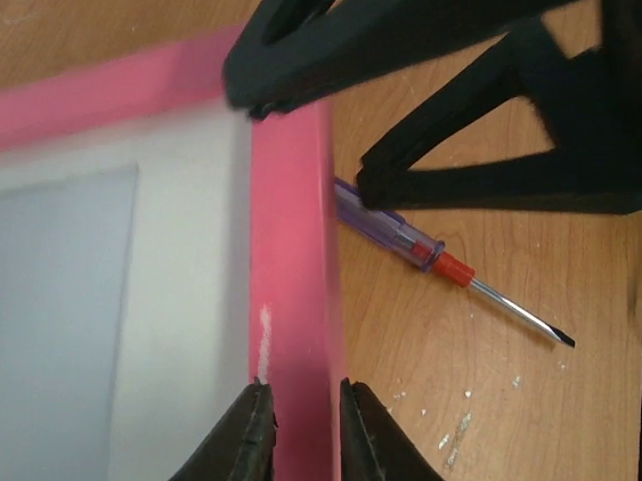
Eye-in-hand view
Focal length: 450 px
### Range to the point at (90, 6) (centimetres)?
About 34.1 centimetres.

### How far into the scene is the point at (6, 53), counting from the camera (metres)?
It's roughly 0.319 metres from the lens.

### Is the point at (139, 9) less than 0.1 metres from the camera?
No

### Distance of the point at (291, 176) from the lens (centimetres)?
I'd estimate 10.9 centimetres.

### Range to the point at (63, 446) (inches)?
Looks like 5.3 inches.

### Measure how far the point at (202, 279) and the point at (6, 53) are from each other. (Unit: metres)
Looks like 0.317 metres.

